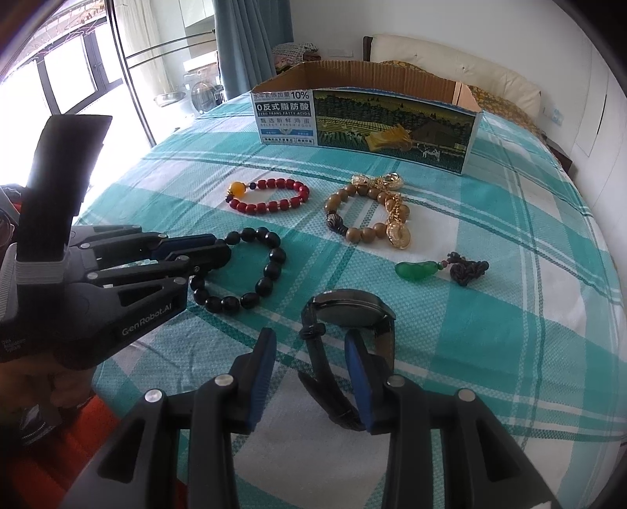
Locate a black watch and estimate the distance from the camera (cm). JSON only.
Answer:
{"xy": [349, 313], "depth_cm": 12.3}

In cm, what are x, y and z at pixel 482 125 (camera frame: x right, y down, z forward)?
(37.8, -31.7, 35.1)

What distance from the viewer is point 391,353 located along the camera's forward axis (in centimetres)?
12.2

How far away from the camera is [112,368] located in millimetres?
132

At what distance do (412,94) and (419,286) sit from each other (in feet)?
1.22

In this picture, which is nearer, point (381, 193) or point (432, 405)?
point (432, 405)

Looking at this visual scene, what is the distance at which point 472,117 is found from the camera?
17.0 centimetres

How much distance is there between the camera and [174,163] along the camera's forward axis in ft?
1.02

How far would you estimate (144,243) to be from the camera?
144mm

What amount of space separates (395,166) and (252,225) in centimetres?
17.4

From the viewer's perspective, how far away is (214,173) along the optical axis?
270 mm

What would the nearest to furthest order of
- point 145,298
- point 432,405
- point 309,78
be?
point 432,405
point 145,298
point 309,78

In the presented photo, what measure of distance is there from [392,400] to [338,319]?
6.5cm

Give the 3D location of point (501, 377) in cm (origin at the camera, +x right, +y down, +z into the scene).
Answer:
(12.7, 7.0, 10.9)

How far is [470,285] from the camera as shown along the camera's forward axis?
15.2 centimetres

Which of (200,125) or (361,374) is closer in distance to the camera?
(361,374)

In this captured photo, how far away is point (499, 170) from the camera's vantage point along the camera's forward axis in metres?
0.24

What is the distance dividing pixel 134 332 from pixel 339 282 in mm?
129
